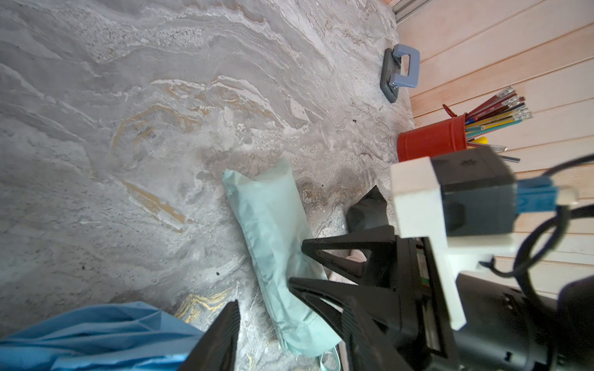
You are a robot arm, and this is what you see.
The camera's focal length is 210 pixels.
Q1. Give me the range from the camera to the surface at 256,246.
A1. 17.1 cm

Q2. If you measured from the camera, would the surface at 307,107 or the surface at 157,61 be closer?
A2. the surface at 157,61

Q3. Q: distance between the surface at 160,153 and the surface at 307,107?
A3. 18.1 cm

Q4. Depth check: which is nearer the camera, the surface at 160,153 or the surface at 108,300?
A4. the surface at 108,300

